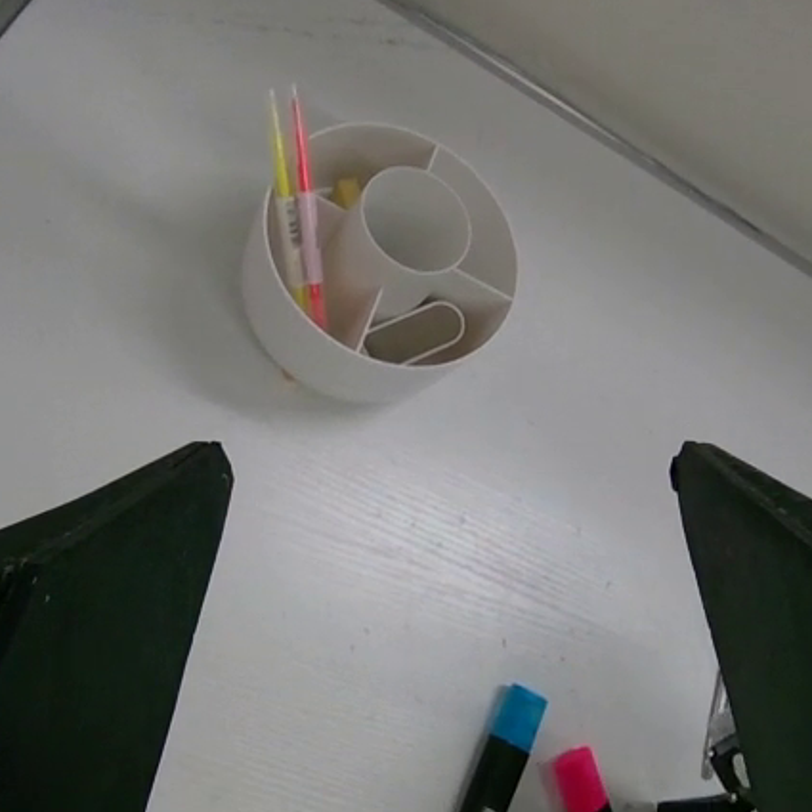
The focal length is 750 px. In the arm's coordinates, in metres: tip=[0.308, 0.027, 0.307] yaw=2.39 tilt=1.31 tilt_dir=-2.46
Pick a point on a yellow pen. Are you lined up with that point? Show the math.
Yellow pen: pixel (281, 193)
Going straight down, the gripper lands at: (219, 597)
Gap right in the picture ≈ -0.007 m, ignoring height (the point only appears right of the landing spot because of the viewpoint)
Gap up in the picture ≈ 0.189 m
Picture right, in the arm's axes = (cos(yaw), sin(yaw)) = (cos(2.39), sin(2.39)) = (-0.731, 0.683)
Picture up, in the arm's axes = (-sin(yaw), cos(yaw)) = (-0.683, -0.731)
Move = gap right × picture right + gap up × picture up = -0.007 × (-0.731, 0.683) + 0.189 × (-0.683, -0.731) = (-0.124, -0.143) m
Goal = tip + move = (0.308, 0.027) + (-0.124, -0.143) = (0.184, -0.116) m
Length of the move = √((-0.124)² + (-0.143)²) = 0.189 m
Lined up (within 0.02 m)? 0.189 ≥ 0.02, so no
